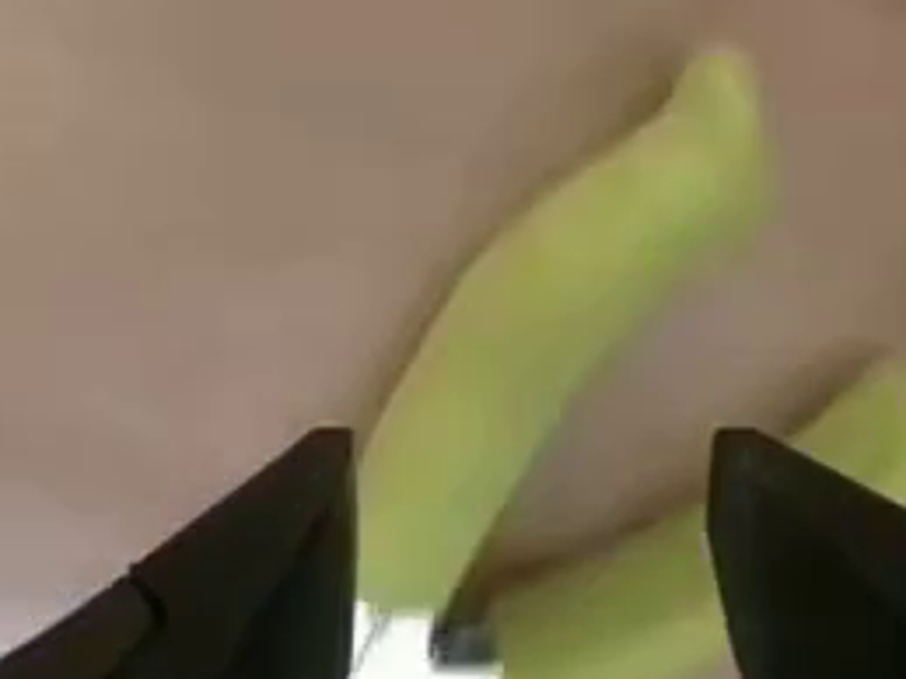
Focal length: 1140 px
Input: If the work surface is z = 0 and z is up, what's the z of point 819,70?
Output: It's 0.0 in up.
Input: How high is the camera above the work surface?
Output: The camera is at 4.7 in.
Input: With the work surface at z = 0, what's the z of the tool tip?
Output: The drop is 1.2 in.
